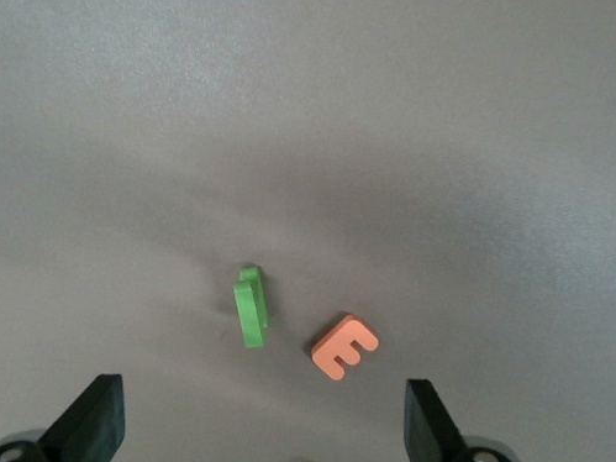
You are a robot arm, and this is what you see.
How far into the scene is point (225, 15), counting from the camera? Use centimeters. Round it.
Around 21 cm.
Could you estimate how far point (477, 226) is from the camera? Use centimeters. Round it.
Somewhere near 24 cm.
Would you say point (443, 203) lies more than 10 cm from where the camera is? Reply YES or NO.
YES.
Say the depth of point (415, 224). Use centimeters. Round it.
That's 24 cm.
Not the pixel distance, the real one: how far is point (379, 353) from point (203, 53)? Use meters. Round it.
~0.17 m
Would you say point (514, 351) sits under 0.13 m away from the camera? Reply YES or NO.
NO.
